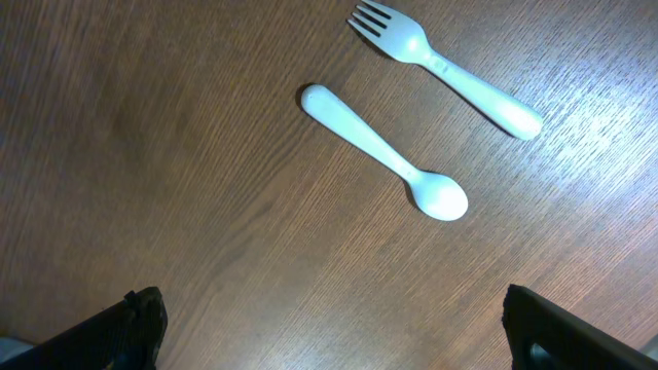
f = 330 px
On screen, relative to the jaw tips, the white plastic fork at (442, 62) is higher.
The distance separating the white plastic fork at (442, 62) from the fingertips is 0.20 meters.
